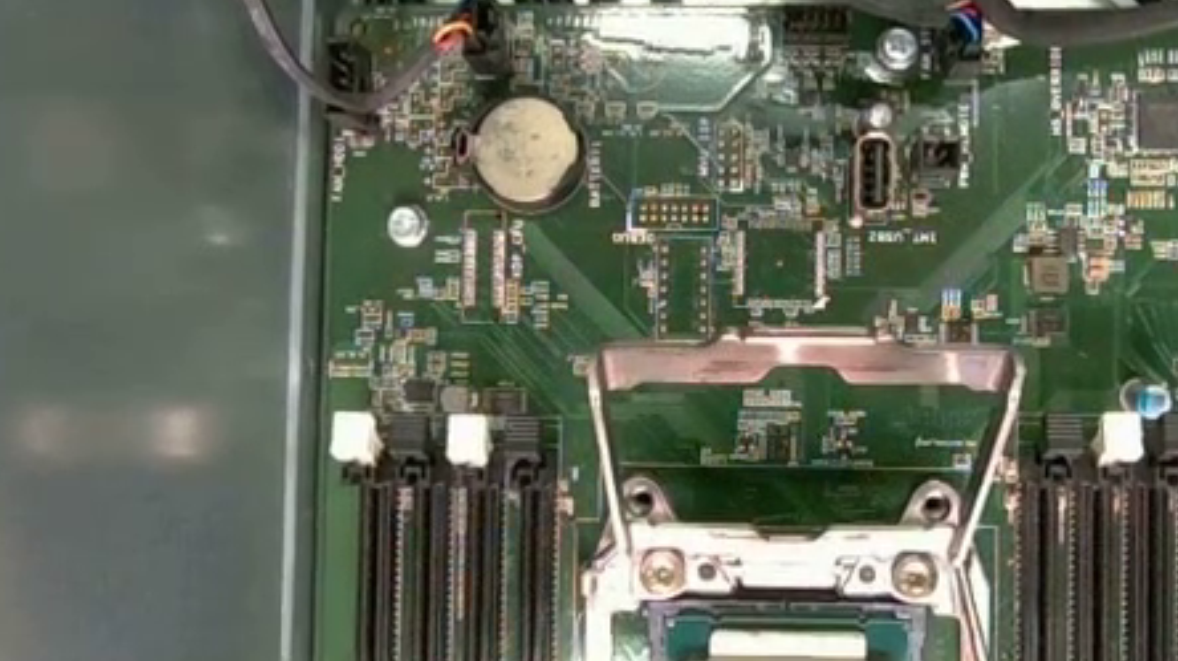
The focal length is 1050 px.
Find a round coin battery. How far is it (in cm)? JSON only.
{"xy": [521, 155], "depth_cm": 19.9}
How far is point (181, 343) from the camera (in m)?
0.16
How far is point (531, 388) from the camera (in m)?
0.20
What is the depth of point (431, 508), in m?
0.20
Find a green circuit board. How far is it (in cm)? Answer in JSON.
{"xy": [754, 248], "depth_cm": 20.3}
